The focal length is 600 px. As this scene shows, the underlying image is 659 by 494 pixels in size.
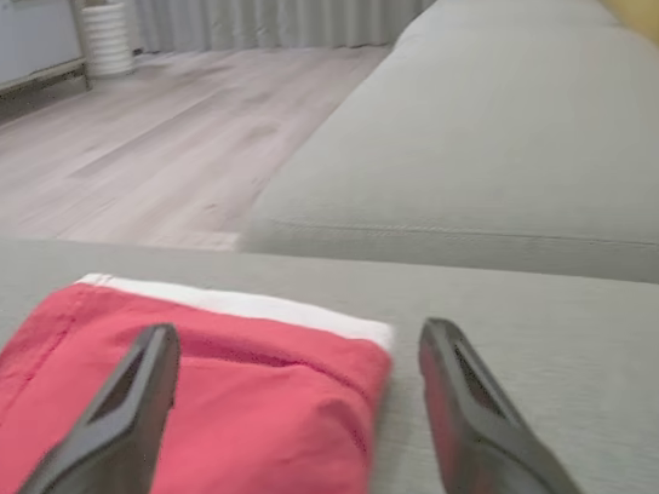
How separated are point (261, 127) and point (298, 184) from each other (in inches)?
62.68

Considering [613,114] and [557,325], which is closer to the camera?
[557,325]

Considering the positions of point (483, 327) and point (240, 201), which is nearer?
point (483, 327)

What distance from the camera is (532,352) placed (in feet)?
0.983

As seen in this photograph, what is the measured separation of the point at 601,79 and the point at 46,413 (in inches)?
34.84

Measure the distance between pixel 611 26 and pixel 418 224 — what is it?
1.071 meters

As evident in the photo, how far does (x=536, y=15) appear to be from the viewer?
1554 millimetres

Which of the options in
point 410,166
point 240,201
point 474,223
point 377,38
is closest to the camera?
point 474,223

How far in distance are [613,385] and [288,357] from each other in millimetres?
153

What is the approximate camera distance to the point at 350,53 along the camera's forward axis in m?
3.405

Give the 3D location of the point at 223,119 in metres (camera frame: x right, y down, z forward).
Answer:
(-0.407, -0.487, 2.301)

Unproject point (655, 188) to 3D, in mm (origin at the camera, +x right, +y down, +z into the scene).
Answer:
(289, -51, 549)

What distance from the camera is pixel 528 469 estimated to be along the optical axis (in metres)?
0.077

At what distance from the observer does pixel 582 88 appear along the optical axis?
0.839m

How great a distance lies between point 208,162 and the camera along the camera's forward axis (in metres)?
1.846

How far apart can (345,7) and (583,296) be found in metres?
3.547

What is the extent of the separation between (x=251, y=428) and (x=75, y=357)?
9.2 centimetres

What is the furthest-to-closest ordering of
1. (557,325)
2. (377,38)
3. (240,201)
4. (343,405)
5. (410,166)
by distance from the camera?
(377,38), (240,201), (410,166), (557,325), (343,405)

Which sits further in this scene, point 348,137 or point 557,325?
point 348,137

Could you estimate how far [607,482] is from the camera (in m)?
0.222

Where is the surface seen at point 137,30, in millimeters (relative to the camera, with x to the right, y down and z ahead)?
(-1268, -1424, 3962)

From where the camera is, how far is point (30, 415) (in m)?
0.213

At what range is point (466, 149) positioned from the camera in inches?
25.20
